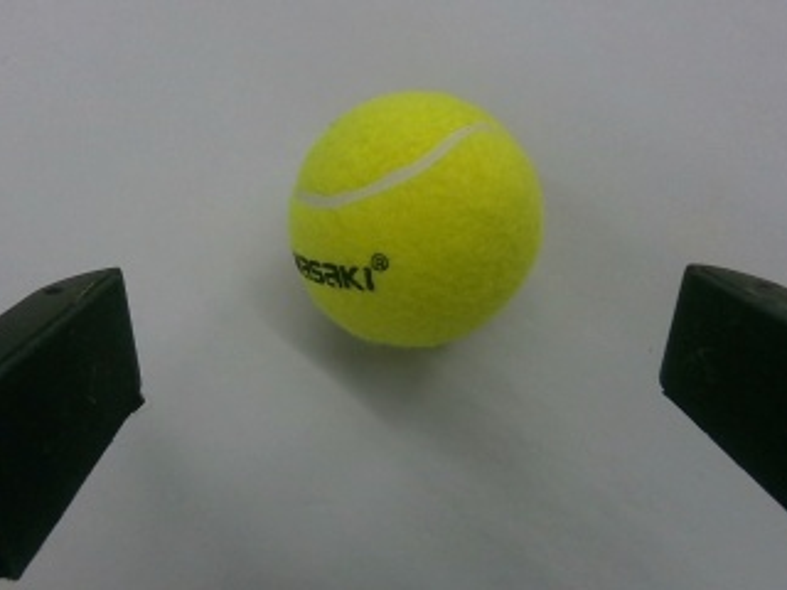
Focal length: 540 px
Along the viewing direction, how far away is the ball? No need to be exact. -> approximately 11 cm
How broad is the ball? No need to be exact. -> approximately 6 cm
